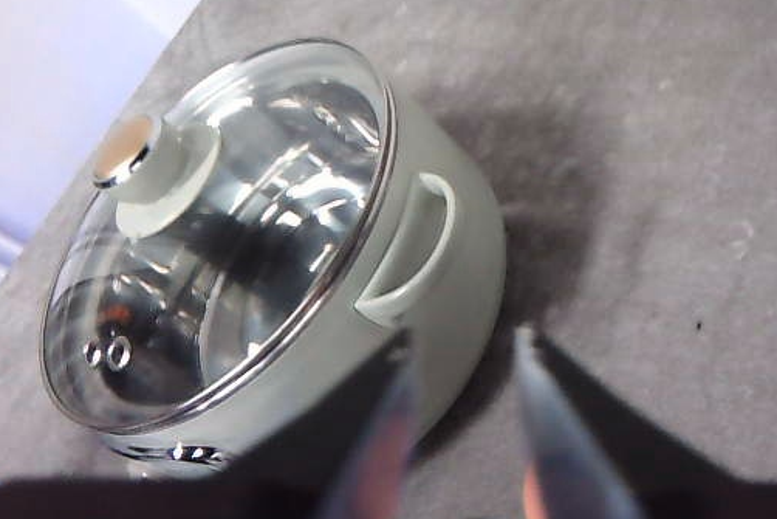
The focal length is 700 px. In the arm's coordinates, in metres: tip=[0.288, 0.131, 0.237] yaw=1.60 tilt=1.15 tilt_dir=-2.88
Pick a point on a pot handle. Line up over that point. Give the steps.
Pot handle: at (410, 247)
Where the gripper would land: below the picture
Offset right in the picture ≈ -0.085 m
Offset up in the picture ≈ 0.132 m
Picture right, in the arm's axes = (cos(yaw), sin(yaw)) = (cos(1.60), sin(1.60)) = (-0.029, 1.000)
Picture up, in the arm's axes = (-sin(yaw), cos(yaw)) = (-1.000, -0.029)
Move = offset right × picture right + offset up × picture up = -0.085 × (-0.029, 1.000) + 0.132 × (-1.000, -0.029) = (-0.130, -0.089) m
Goal = tip + move = (0.288, 0.131) + (-0.130, -0.089) = (0.158, 0.042) m
Length of the move = √((-0.130)² + (-0.089)²) = 0.158 m
Lined up before the move (within 0.02 m)? 0.158 ≥ 0.02, so no
